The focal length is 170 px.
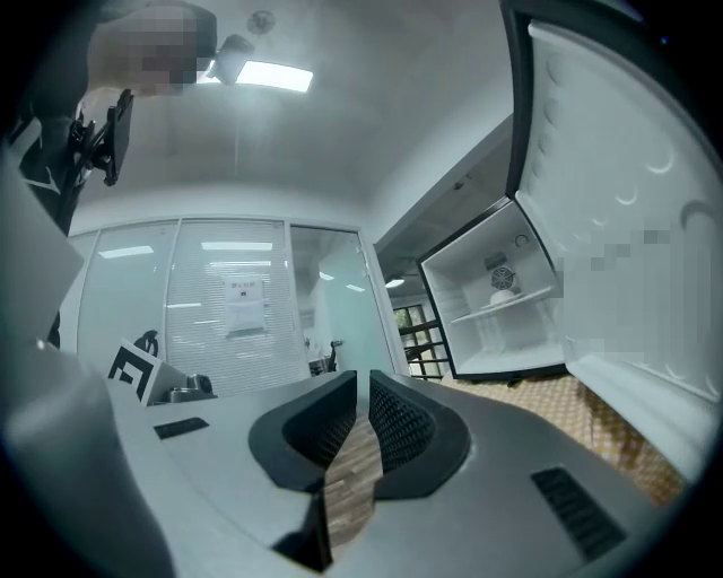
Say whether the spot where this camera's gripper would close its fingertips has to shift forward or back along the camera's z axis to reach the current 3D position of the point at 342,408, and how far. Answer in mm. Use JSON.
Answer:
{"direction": "back", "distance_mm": 22}

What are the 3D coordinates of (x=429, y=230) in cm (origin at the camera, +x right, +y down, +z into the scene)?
(149.4, -127.8, 350.4)

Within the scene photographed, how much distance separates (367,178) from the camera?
7.578 ft

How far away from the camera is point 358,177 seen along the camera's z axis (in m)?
2.485

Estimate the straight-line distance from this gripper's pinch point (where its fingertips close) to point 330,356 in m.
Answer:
1.620

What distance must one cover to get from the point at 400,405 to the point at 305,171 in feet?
9.184

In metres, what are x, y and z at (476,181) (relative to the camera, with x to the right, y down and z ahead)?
(1.947, -1.839, 2.316)

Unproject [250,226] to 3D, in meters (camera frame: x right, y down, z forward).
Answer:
(-1.118, -0.634, 1.496)

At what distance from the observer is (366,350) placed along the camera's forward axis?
1791 millimetres

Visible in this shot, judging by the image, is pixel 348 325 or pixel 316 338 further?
pixel 348 325

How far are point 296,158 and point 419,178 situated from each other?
1746 millimetres

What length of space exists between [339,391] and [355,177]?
3.111 metres

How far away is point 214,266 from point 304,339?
1.024m

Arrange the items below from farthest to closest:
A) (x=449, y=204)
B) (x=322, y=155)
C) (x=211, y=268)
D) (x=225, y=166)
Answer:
(x=449, y=204) → (x=322, y=155) → (x=225, y=166) → (x=211, y=268)

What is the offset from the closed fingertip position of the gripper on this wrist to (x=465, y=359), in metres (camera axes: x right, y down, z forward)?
(0.385, 0.202, 0.434)

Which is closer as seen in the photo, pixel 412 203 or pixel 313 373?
pixel 313 373

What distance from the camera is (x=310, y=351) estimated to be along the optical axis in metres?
1.484

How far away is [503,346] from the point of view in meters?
0.528

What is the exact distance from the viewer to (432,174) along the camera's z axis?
1414mm

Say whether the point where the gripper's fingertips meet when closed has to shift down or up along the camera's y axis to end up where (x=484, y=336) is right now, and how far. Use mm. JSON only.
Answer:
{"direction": "down", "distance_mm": 142}

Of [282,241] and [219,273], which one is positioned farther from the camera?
[282,241]

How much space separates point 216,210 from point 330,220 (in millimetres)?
1279

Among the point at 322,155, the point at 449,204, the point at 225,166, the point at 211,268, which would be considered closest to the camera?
the point at 211,268

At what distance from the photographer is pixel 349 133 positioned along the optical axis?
1824 mm

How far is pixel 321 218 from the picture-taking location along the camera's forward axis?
1.935 meters

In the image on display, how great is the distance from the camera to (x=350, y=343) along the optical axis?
1.735m

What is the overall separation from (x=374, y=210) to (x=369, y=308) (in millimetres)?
1345
